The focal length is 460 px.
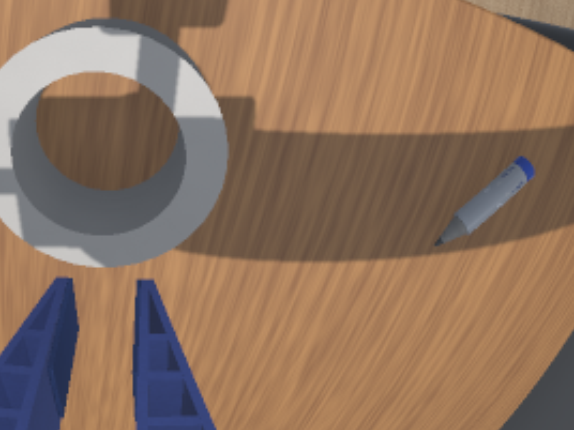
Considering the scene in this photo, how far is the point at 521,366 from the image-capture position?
459 millimetres

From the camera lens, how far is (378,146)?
270 millimetres

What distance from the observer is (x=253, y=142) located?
247mm

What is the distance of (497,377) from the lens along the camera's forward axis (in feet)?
1.484

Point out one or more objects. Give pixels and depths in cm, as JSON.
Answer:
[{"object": "marker", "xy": [489, 200], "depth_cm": 29.9}]

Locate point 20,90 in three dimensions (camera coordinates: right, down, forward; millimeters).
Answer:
(-105, -49, 156)

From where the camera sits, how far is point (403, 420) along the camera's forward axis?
1.427ft

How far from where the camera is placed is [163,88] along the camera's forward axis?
0.173 meters

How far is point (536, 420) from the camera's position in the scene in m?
0.480

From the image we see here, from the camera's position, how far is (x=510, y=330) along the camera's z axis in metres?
0.413
